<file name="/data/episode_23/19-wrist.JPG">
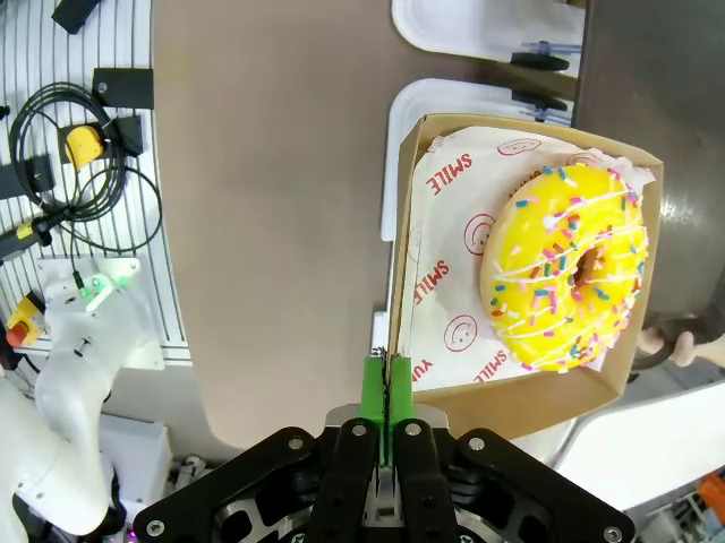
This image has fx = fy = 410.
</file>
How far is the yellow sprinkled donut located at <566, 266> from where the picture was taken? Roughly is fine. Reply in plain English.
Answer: From the lens, the yellow sprinkled donut located at <566, 266> is about 154 millimetres away.
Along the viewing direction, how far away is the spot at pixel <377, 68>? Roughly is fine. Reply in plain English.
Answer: The spot at pixel <377, 68> is at a depth of 393 millimetres.
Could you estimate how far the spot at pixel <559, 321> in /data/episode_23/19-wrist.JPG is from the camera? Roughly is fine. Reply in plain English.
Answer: Relative to the camera, the spot at pixel <559, 321> in /data/episode_23/19-wrist.JPG sits at a depth of 164 millimetres.
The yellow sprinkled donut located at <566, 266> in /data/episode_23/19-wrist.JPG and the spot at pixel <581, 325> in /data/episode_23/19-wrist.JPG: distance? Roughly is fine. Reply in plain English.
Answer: Measured point to point, the yellow sprinkled donut located at <566, 266> in /data/episode_23/19-wrist.JPG and the spot at pixel <581, 325> in /data/episode_23/19-wrist.JPG are 34 millimetres apart.
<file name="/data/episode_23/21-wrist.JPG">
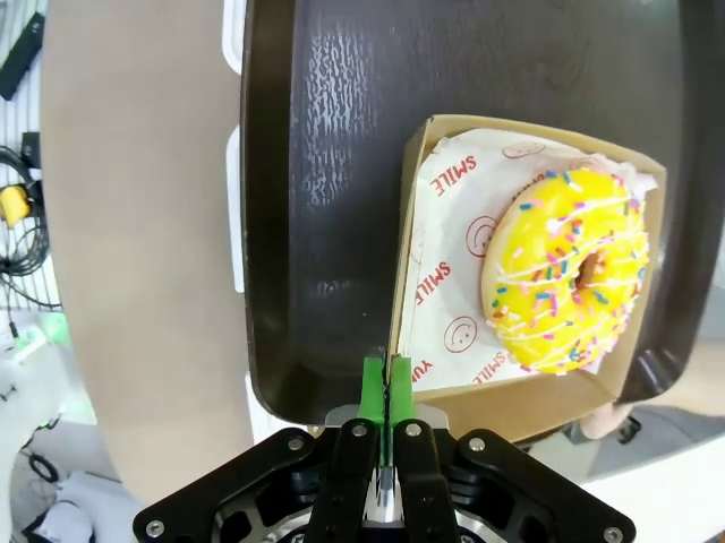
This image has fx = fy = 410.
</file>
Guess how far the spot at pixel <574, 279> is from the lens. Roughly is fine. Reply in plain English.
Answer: Judging by eye, the spot at pixel <574, 279> is 168 millimetres from the camera.
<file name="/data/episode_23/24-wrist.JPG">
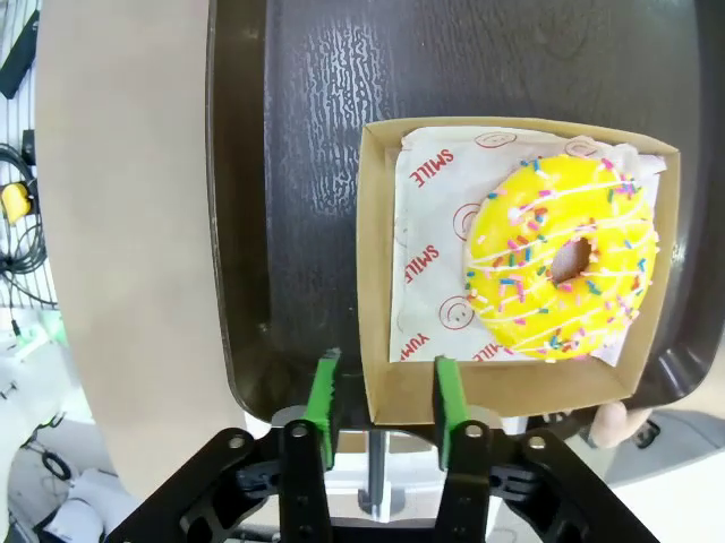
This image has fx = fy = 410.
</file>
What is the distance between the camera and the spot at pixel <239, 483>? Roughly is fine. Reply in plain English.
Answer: From the lens, the spot at pixel <239, 483> is about 96 millimetres away.
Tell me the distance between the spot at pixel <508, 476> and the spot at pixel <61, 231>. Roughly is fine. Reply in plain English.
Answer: Measured in 3D, the distance from the spot at pixel <508, 476> to the spot at pixel <61, 231> is 509 millimetres.
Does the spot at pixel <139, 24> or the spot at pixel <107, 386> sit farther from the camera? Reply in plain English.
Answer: Given the spot at pixel <139, 24> and the spot at pixel <107, 386>, the farther one from the lens is the spot at pixel <107, 386>.
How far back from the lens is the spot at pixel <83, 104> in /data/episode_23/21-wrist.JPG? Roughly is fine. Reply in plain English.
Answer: Looking through the camera, the spot at pixel <83, 104> in /data/episode_23/21-wrist.JPG is about 359 millimetres away.
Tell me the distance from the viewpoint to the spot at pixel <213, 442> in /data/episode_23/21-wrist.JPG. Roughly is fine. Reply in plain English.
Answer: The estimated depth of the spot at pixel <213, 442> in /data/episode_23/21-wrist.JPG from the camera is 514 millimetres.
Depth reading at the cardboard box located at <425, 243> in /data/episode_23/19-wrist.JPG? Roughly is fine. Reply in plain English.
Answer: Relative to the camera, the cardboard box located at <425, 243> in /data/episode_23/19-wrist.JPG sits at a depth of 168 millimetres.
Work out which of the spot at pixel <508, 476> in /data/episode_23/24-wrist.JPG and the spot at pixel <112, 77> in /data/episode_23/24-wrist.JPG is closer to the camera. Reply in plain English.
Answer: Of the spot at pixel <508, 476> in /data/episode_23/24-wrist.JPG and the spot at pixel <112, 77> in /data/episode_23/24-wrist.JPG, nearest the camera position is the spot at pixel <508, 476> in /data/episode_23/24-wrist.JPG.
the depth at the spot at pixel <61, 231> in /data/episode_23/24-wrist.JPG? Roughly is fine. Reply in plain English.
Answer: The distance from the camera to the spot at pixel <61, 231> in /data/episode_23/24-wrist.JPG is 394 millimetres.
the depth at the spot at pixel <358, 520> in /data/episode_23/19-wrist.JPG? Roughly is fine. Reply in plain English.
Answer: The distance from the camera to the spot at pixel <358, 520> in /data/episode_23/19-wrist.JPG is 74 millimetres.
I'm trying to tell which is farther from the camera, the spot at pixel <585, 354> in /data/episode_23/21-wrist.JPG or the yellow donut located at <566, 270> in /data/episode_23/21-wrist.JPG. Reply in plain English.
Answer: When the spot at pixel <585, 354> in /data/episode_23/21-wrist.JPG and the yellow donut located at <566, 270> in /data/episode_23/21-wrist.JPG are compared by camera distance, the farther is the spot at pixel <585, 354> in /data/episode_23/21-wrist.JPG.
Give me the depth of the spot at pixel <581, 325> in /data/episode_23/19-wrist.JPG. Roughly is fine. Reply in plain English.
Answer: The distance between the lens and the spot at pixel <581, 325> in /data/episode_23/19-wrist.JPG is 169 millimetres.
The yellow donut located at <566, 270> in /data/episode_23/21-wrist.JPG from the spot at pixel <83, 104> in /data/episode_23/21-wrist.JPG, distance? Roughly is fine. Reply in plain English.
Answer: The straight-line distance between the yellow donut located at <566, 270> in /data/episode_23/21-wrist.JPG and the spot at pixel <83, 104> in /data/episode_23/21-wrist.JPG is 491 millimetres.
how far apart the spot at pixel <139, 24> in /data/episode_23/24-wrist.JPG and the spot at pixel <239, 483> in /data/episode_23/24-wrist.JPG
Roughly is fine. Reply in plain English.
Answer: The spot at pixel <139, 24> in /data/episode_23/24-wrist.JPG and the spot at pixel <239, 483> in /data/episode_23/24-wrist.JPG are 445 millimetres apart.
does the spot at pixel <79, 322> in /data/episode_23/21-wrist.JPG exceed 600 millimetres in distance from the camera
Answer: No.
